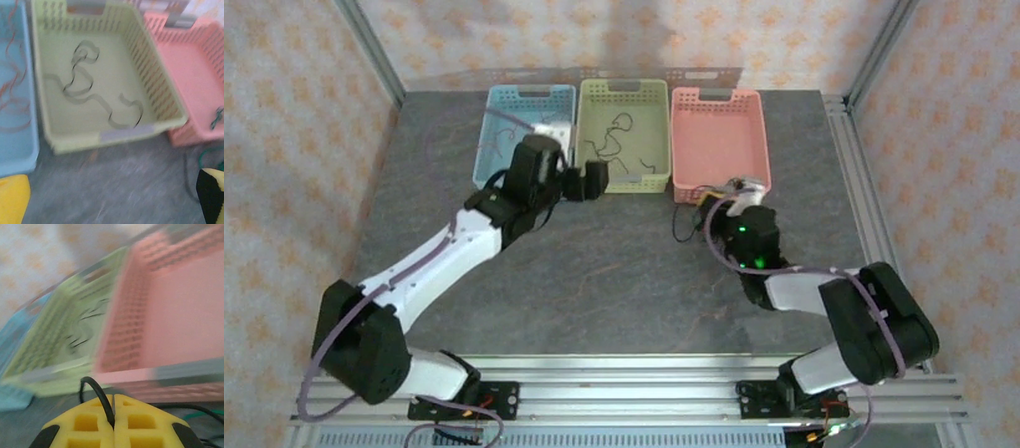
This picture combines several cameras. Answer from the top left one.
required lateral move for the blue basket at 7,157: Left.
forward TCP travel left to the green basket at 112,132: 13.9cm.
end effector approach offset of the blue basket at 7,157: 14.4cm.
